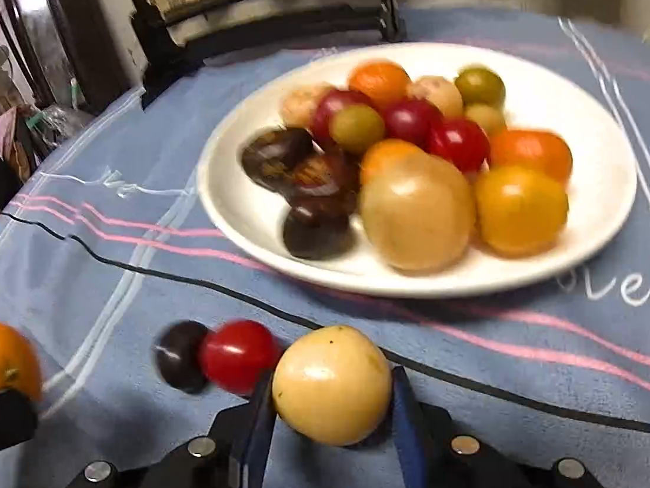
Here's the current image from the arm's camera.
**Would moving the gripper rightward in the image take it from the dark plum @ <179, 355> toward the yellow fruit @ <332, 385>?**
yes

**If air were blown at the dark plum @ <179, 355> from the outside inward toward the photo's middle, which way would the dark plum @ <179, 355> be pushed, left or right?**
right

